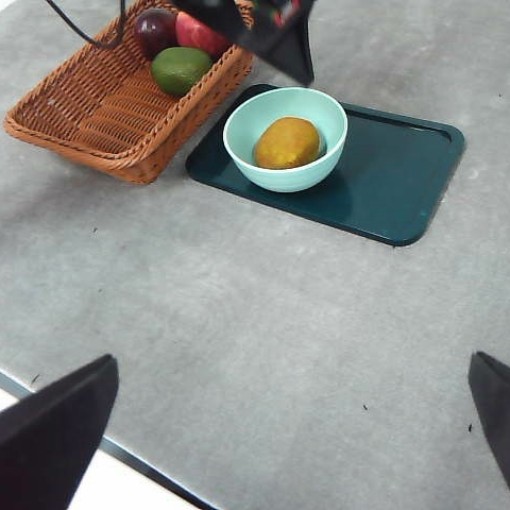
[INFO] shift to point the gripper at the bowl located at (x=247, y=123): 4.8 cm left, then 1.9 cm up.
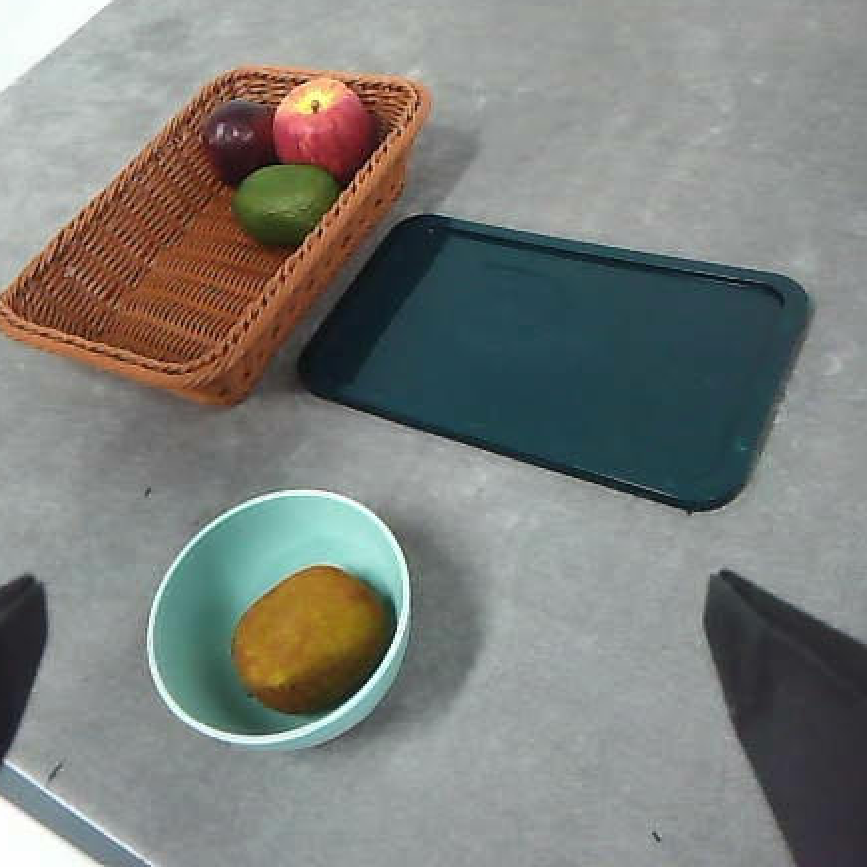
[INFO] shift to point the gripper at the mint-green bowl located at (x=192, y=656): 8.4 cm left, then 19.3 cm down.
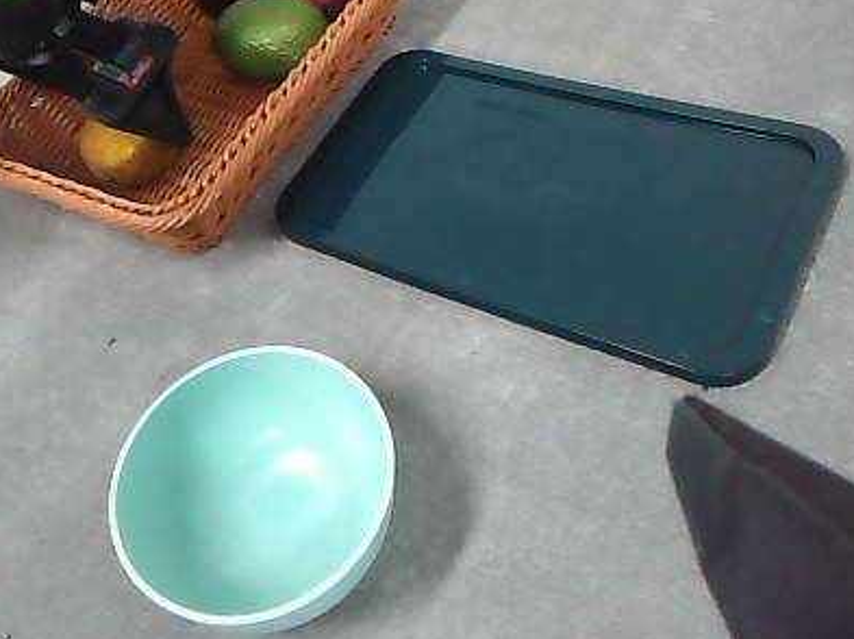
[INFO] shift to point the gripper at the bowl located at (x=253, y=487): 2.6 cm left, then 21.4 cm down.
